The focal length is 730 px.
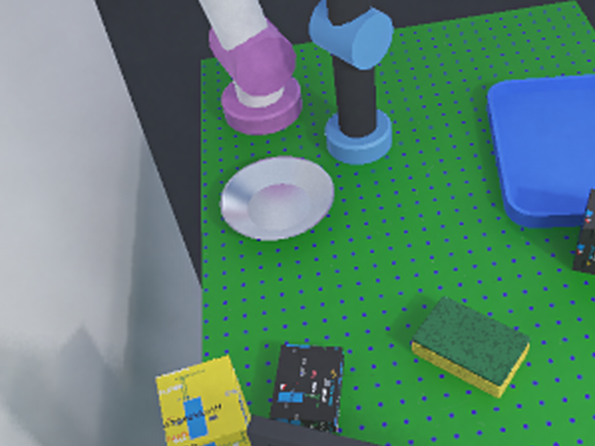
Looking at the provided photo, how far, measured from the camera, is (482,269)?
877 mm

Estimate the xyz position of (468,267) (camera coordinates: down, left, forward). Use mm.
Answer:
(55, -207, 882)

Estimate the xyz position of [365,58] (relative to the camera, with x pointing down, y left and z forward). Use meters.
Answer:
(-0.200, -0.083, 0.901)

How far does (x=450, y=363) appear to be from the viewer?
77.3 cm

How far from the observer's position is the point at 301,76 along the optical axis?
3.857 ft

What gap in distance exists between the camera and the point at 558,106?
1050mm

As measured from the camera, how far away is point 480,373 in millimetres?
751

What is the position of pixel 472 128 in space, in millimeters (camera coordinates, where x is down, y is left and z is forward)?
(-134, -250, 1046)

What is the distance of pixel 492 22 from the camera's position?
3.965 feet

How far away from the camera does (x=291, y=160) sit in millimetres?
1015

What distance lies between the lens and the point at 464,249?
0.901m

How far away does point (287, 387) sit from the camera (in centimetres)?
77.1

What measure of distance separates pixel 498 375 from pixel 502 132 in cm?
40.7
